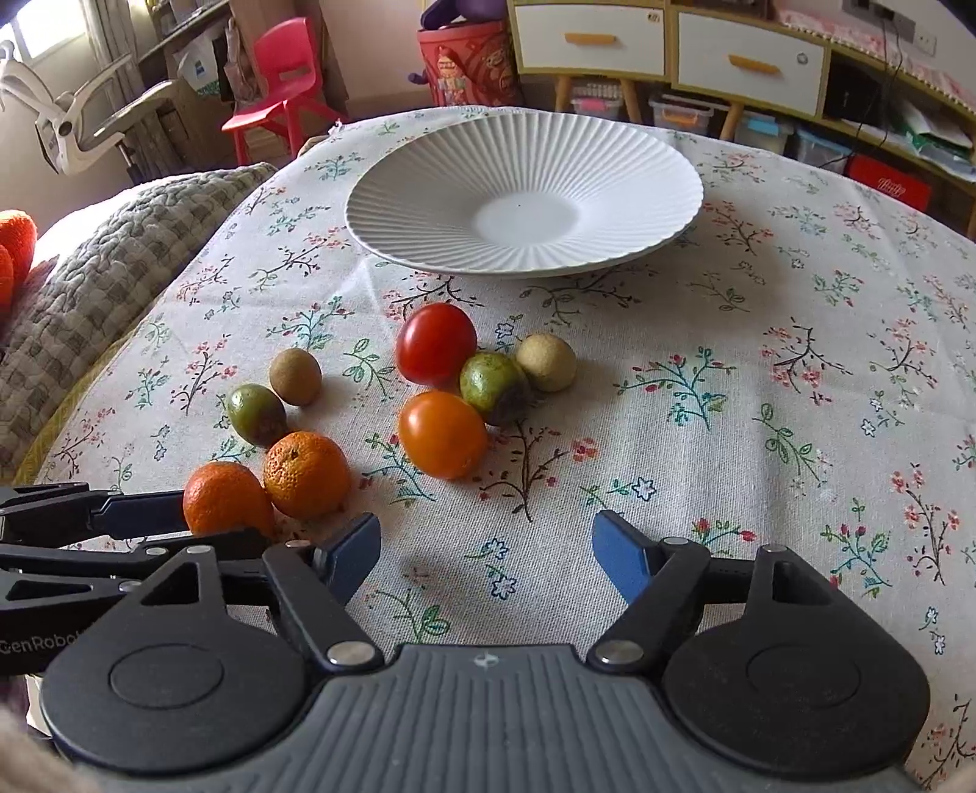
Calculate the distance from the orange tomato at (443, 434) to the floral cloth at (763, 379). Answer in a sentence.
Between the orange tomato at (443, 434) and the floral cloth, the distance is 146 mm.
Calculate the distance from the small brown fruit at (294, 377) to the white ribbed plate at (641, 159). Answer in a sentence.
Between the small brown fruit at (294, 377) and the white ribbed plate, the distance is 247 mm.
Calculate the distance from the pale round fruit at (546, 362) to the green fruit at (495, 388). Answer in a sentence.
Between the pale round fruit at (546, 362) and the green fruit at (495, 388), the distance is 26 mm.
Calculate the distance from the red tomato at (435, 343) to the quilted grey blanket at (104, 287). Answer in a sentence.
Between the red tomato at (435, 343) and the quilted grey blanket, the distance is 340 mm.
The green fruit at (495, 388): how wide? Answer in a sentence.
In reality, the green fruit at (495, 388) is 30 mm wide.
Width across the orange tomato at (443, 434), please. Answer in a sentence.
In reality, the orange tomato at (443, 434) is 38 mm wide.
